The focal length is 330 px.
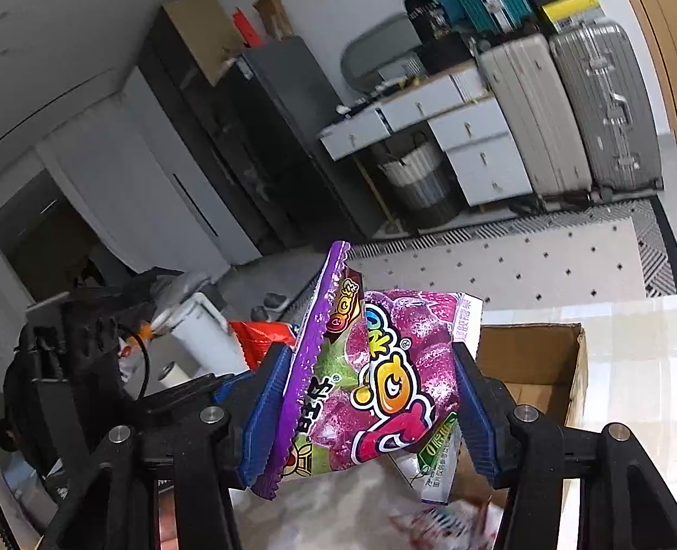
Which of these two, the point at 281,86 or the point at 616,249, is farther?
the point at 281,86

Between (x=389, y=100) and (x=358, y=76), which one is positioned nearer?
(x=389, y=100)

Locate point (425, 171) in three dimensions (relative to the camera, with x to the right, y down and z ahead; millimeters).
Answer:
(521, -631, 1916)

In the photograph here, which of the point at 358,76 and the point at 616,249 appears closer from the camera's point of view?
the point at 616,249

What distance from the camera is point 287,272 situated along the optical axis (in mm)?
2767

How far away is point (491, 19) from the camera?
3.743 feet

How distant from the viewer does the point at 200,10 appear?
207.0cm

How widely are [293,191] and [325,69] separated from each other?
1.019 meters

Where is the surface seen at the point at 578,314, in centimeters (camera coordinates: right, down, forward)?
(34.0, 5.9, 38.4)

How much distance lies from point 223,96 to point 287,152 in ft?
2.426

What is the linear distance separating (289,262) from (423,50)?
2.029m

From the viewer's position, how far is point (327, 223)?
255.7 cm

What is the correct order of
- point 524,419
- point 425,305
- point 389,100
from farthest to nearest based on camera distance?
point 389,100 > point 425,305 > point 524,419

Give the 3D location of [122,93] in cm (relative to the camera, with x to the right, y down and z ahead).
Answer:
(-266.6, -214.8, 294.8)

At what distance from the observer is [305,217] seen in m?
2.667

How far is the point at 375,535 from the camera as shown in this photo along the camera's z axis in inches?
12.15

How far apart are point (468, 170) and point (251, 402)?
6.402 ft

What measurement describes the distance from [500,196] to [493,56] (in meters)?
0.811

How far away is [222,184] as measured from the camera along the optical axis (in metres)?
3.065

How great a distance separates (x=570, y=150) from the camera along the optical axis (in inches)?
52.10

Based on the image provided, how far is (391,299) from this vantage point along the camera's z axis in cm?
12.3

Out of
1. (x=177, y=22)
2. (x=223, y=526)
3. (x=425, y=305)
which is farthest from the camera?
(x=177, y=22)

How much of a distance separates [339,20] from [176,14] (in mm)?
1465
